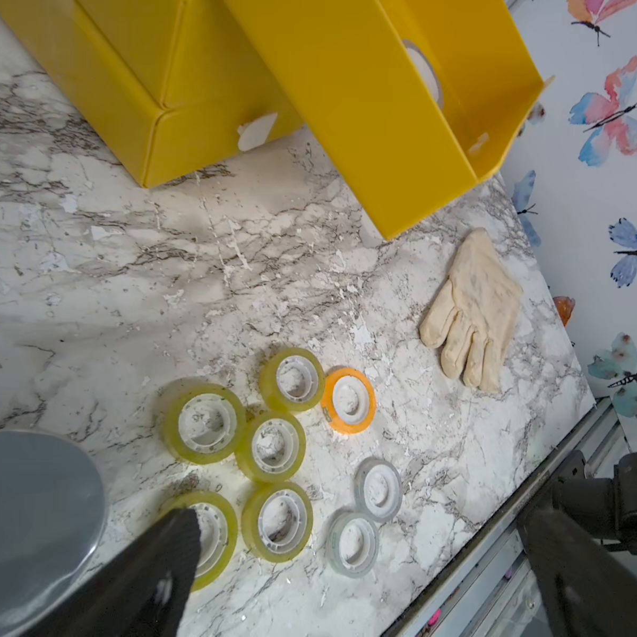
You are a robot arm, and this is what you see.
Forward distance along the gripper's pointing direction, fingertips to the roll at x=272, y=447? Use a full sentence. Looking down the gripper's axis, the fingertips are behind the roll at x=272, y=447 by 13.3cm.
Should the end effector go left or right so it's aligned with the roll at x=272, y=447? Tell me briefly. The roll at x=272, y=447 is positioned to the gripper's left.
